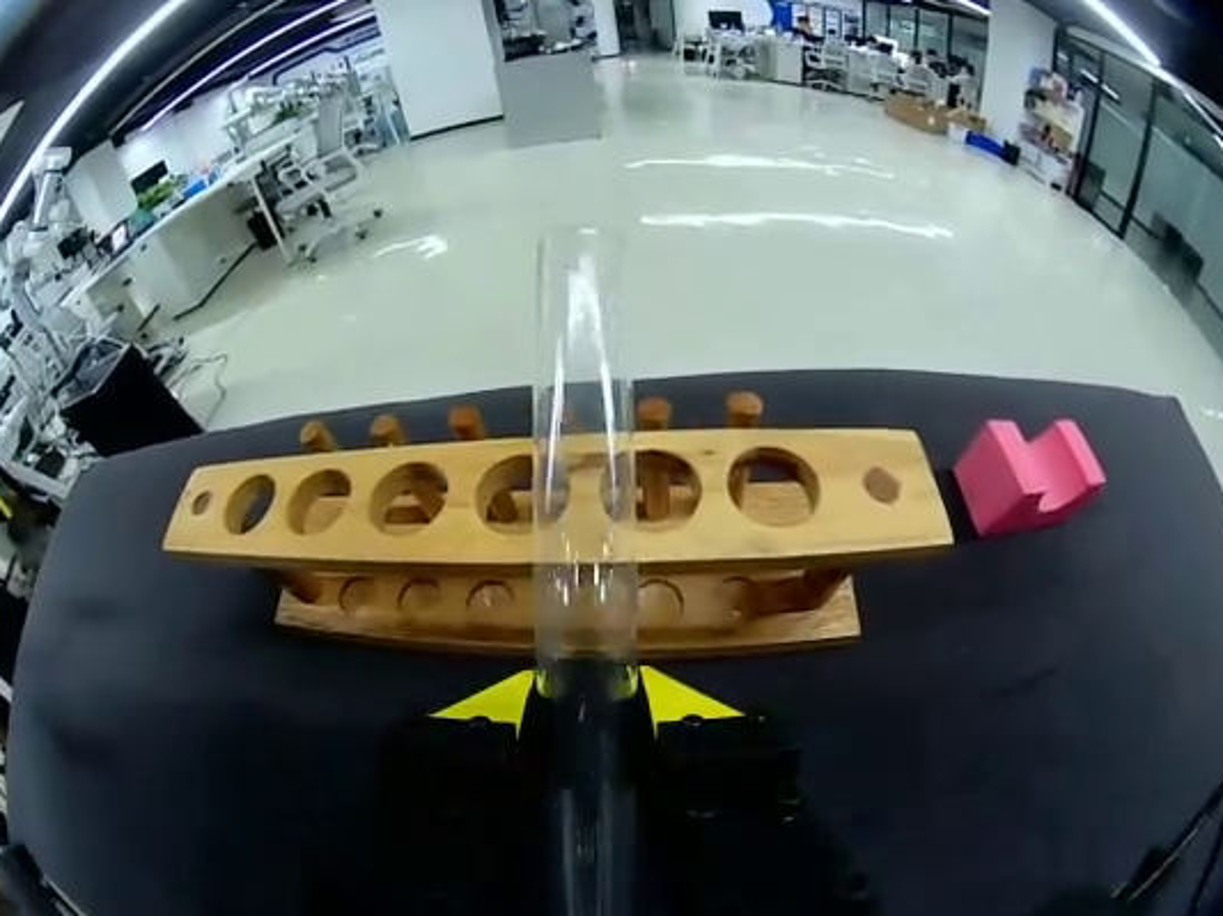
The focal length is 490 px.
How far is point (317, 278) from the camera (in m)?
2.053
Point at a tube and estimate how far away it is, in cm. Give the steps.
Pixel: (581, 386)
Edges: (535, 615), (634, 614)
Size in the image = √((634 − 535)² + (615 − 614)²) = 99 px
Real size ≈ 2.0 cm
Depth = focal length × real size ÷ size in the image = 490 × 2.0 ÷ 99 = 9.9 cm
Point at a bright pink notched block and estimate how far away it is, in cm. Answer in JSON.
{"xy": [1006, 478], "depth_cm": 15.7}
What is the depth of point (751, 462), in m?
0.115
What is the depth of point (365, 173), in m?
3.149
